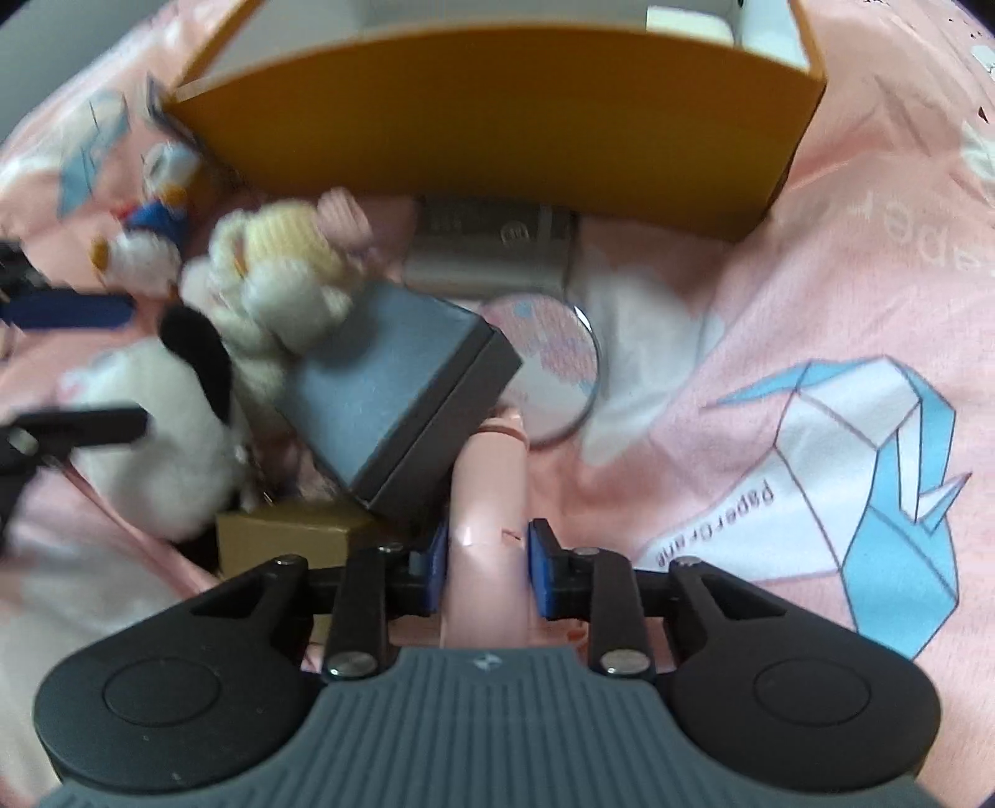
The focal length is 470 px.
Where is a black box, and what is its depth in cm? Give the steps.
Pixel: (388, 399)
Edges: (339, 483), (445, 301)
Span in pixels = √((445 - 339)² + (483 - 301)²) = 211 px
Real span ≈ 7.1 cm
Distance = focal length · real span / span in pixels = 470 · 7.1 / 211 = 15.8 cm
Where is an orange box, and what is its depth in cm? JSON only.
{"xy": [658, 113], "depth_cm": 13.1}
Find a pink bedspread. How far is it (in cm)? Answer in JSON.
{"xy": [793, 422], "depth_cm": 12.7}
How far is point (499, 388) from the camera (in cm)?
16.1
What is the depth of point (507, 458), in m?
0.152
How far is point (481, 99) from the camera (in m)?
0.148
